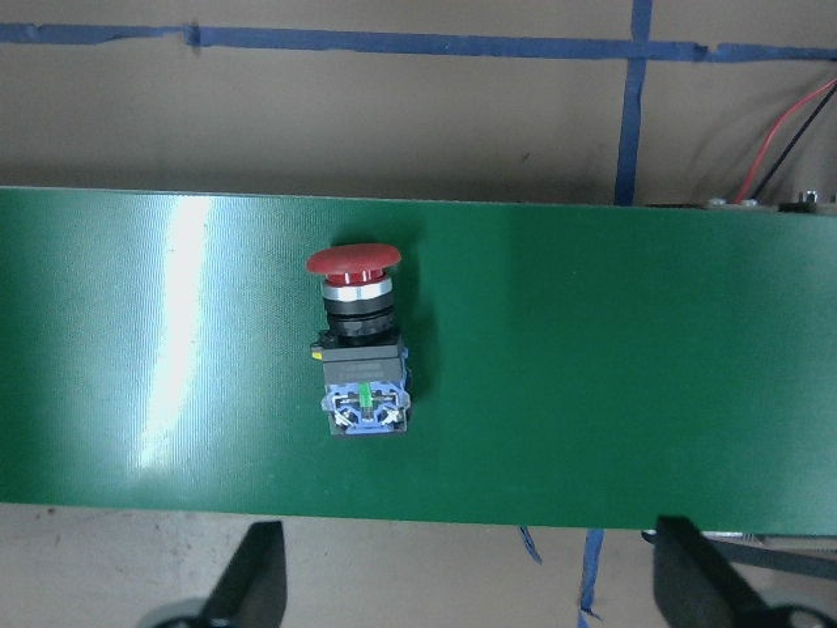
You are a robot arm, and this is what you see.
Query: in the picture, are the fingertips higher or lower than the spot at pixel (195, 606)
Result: Higher.
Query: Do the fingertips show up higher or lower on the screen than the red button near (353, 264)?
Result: Lower.
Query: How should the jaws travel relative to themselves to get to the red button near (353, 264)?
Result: Left 3.9cm, up 6.8cm, forward 9.1cm.
